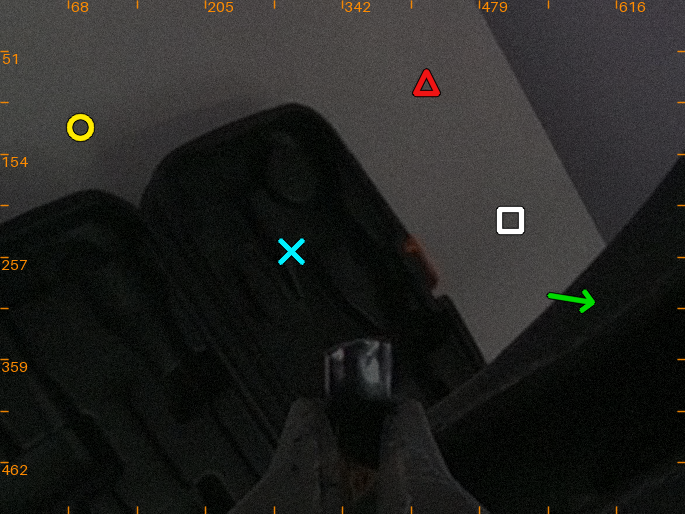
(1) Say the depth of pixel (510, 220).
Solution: roughly 68.3 cm
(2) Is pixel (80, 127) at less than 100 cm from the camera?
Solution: yes
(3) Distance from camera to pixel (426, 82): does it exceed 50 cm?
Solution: yes
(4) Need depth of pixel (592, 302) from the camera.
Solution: roughly 17.4 cm
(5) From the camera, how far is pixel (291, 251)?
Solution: roughly 50.9 cm
